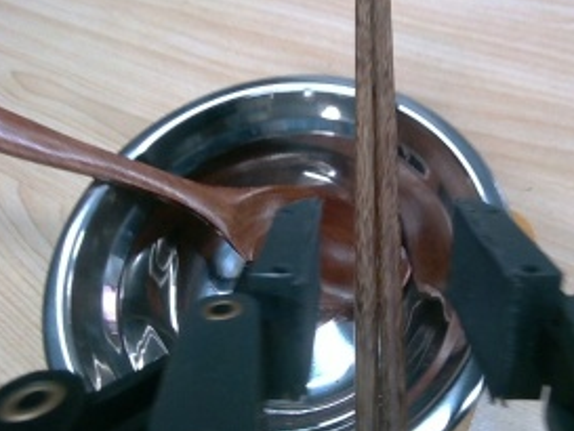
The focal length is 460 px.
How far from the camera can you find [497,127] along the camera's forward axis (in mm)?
202

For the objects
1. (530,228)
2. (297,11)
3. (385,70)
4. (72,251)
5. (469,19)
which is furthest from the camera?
(297,11)

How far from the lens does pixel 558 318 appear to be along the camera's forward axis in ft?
0.215

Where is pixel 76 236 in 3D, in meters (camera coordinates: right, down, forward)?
(-0.064, 0.006, 0.150)

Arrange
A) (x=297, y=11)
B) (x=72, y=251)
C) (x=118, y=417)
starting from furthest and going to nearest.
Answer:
1. (x=297, y=11)
2. (x=72, y=251)
3. (x=118, y=417)

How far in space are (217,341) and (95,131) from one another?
211mm

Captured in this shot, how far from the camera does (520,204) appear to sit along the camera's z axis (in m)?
0.179

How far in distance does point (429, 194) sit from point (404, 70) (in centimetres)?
10.5

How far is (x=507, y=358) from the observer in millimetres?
71

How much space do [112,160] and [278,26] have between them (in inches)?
6.08

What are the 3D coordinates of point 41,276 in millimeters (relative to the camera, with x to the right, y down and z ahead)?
(-102, 25, 206)

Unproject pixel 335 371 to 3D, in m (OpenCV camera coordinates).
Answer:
(0.017, 0.053, 0.155)

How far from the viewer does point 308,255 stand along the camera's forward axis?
0.081m

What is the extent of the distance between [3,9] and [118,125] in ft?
0.507

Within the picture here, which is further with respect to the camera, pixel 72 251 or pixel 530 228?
pixel 530 228

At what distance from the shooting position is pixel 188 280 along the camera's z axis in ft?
0.555

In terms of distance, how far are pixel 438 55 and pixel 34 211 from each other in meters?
0.212

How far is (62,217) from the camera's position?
0.221 meters

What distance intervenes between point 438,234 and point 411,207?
0.049 ft

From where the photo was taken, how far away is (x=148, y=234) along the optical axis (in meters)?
0.164

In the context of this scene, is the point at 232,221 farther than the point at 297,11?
No

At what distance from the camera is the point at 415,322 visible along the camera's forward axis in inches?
6.11

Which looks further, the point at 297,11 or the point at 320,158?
the point at 297,11
